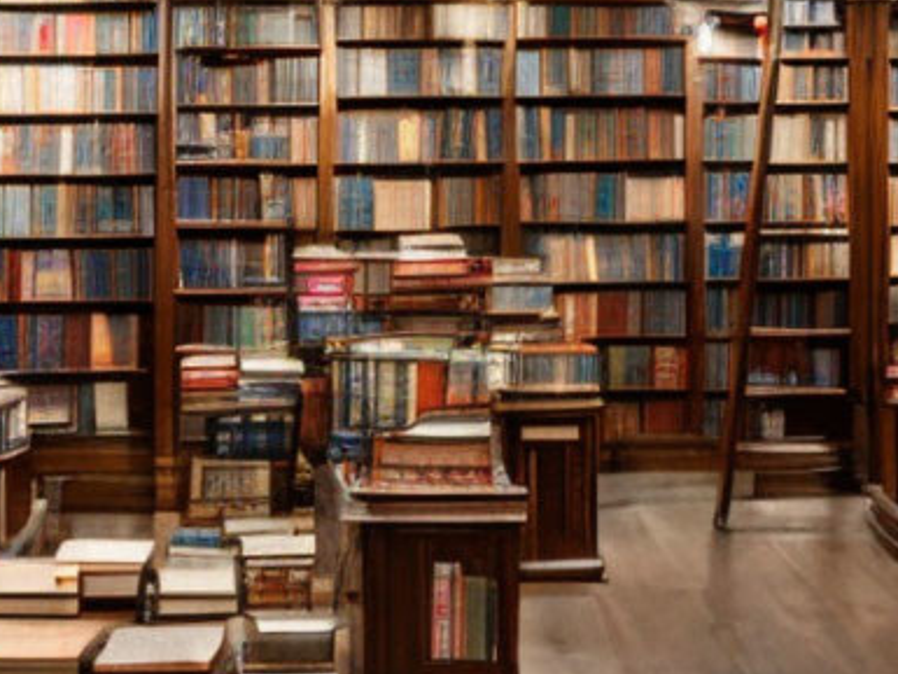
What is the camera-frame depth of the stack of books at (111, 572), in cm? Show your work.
Edge pixels: (55, 559), (154, 559)
Physical span across the view ≈ 14.4 cm
Apparent span = 154 − 55 = 99 px
Focal length ≈ 1550 px
Depth = focal length × physical span / apparent span = 1550 × 14.4 / 99 = 225.5 cm
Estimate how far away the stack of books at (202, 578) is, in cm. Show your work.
Edge pixels: (154, 582), (240, 582)
Physical span across the view ≈ 12.9 cm
Apparent span = 240 − 154 = 86 px
Depth = focal length × physical span / apparent span = 1550 × 12.9 / 86 = 232.5 cm
